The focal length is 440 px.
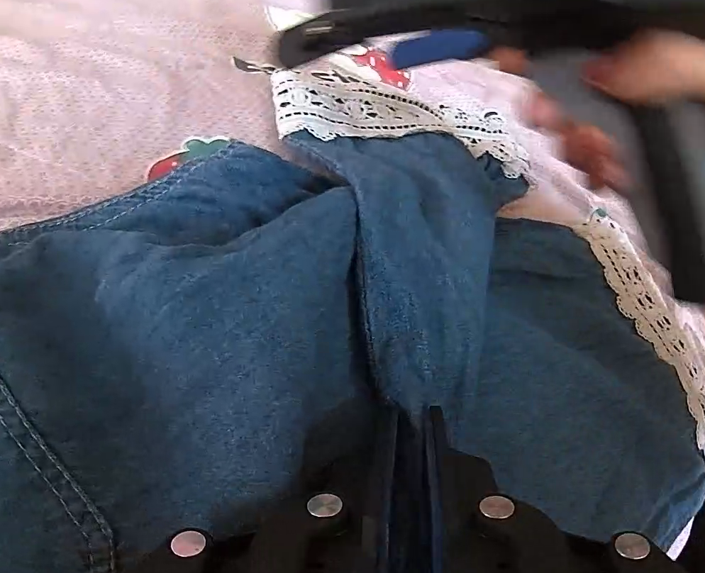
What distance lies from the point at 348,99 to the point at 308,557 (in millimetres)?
257

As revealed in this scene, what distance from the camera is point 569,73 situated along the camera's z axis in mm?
130

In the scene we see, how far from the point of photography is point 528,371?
6.20 inches

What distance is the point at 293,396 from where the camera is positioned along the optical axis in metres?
0.110

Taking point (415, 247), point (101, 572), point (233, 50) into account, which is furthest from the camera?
point (233, 50)

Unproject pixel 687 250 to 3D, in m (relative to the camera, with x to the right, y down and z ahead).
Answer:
(0.116, -0.015, 0.120)

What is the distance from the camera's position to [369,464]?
9.0 centimetres

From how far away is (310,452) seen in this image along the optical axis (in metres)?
0.108

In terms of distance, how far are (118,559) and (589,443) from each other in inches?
6.42

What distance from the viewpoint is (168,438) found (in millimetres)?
92

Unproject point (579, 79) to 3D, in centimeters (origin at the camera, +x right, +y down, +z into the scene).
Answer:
(7.7, -7.5, 12.7)

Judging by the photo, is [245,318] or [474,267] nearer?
[245,318]

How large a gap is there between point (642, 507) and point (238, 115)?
28.2 cm

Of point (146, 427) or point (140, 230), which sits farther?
point (140, 230)

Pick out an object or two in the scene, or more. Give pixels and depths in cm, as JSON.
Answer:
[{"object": "blue pants", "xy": [161, 306], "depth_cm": 10.2}]

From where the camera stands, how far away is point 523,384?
6.03 inches

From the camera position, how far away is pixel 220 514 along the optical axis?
89 millimetres

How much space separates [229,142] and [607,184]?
0.177m
